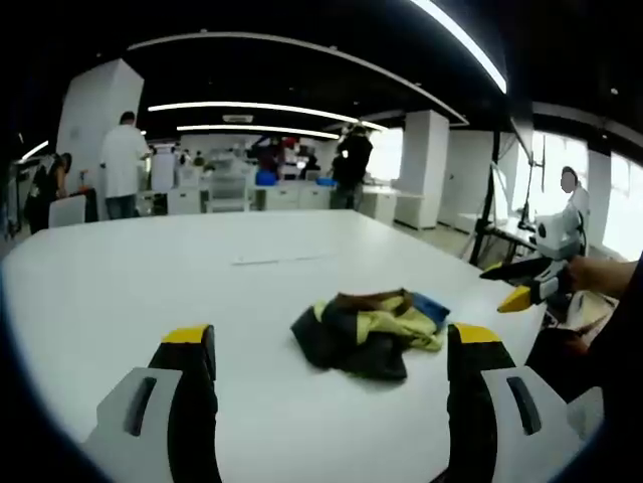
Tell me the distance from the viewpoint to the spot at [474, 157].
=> I'd say 390.9 cm.
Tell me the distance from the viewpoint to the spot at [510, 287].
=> I'd say 48.5 cm.
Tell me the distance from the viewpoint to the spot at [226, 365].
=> I'd say 22.6 cm.
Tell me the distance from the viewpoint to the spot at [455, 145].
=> I'd say 430.8 cm.
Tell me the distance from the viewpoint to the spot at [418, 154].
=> I'd say 407.7 cm.
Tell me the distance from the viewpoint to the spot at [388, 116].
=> I'd say 462.6 cm.
